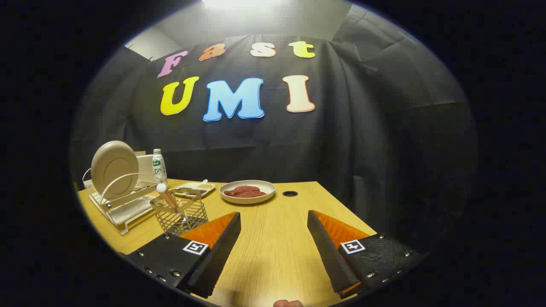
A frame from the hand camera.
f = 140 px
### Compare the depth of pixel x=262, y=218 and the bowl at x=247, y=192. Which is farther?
The bowl at x=247, y=192.

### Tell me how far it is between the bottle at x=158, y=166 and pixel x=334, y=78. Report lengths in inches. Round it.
41in.

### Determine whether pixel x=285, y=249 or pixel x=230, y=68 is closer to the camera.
Pixel x=285, y=249.

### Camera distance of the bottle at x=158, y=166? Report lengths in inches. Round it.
16in.

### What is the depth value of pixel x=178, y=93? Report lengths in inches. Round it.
25in.

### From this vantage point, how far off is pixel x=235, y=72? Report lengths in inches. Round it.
26in.

